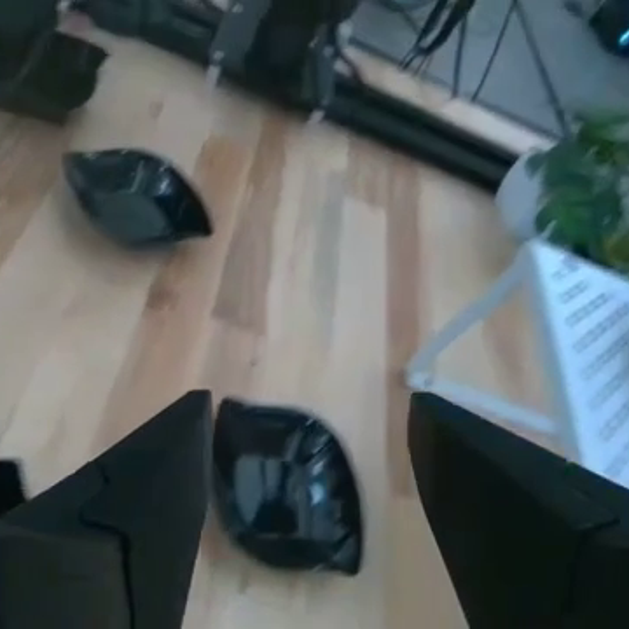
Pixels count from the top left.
the black wavy-rimmed plate at column 289, row 484 ahead of fingertips along the tool axis (metres)	0.157
the black wavy-rimmed plate at column 289, row 484 above/below tool axis (wrist cam) (metres; positive means up)	-0.135
